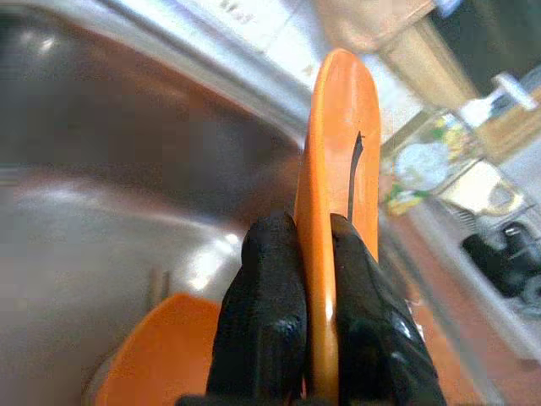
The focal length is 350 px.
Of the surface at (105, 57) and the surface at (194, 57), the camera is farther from the surface at (194, 57).
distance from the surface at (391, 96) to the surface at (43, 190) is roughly 40.5 cm
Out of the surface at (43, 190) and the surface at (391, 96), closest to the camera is the surface at (43, 190).
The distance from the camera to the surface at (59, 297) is 24.0 cm.
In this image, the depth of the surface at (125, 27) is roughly 23.3 cm.
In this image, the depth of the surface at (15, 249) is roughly 23.4 cm.
